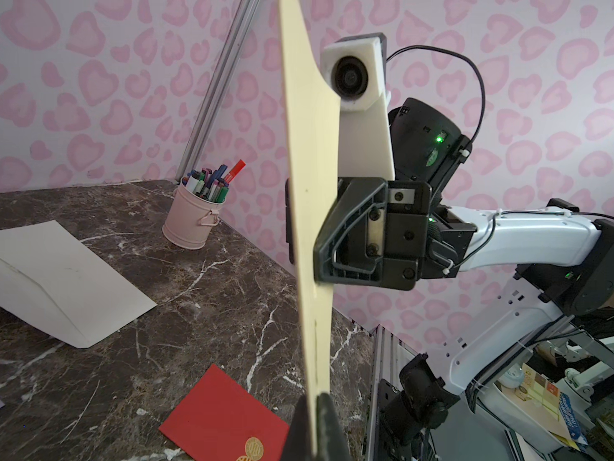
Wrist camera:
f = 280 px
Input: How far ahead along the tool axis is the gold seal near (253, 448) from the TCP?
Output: 0.156 m
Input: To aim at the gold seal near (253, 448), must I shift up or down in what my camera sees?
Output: down
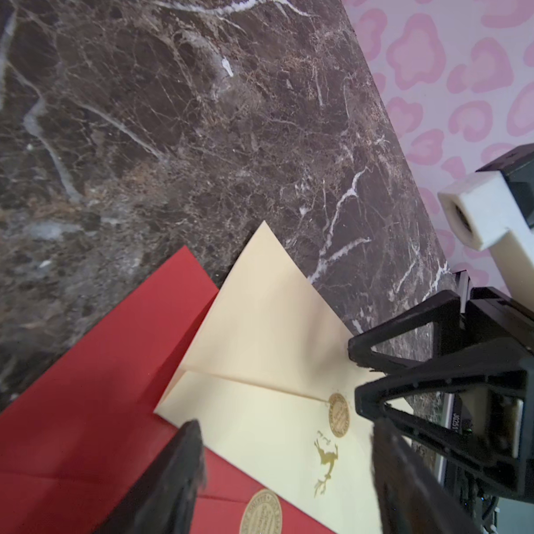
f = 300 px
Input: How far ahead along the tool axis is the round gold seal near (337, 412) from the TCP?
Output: 0.071 m
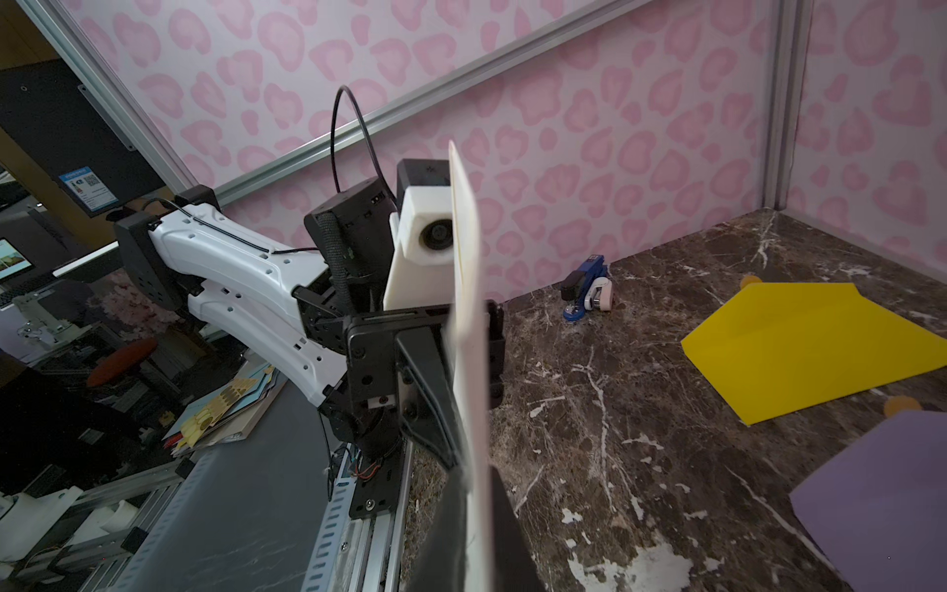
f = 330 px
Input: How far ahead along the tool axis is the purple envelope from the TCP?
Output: 0.109 m
